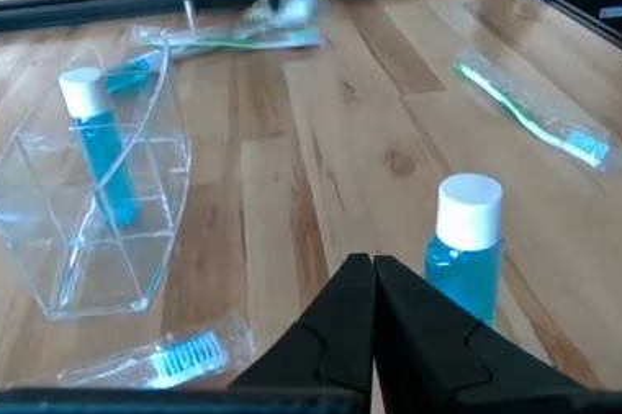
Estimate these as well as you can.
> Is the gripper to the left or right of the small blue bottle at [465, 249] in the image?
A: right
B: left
B: left
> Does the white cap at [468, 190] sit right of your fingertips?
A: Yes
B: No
A: Yes
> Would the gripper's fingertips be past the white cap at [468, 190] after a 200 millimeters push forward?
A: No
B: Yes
B: Yes
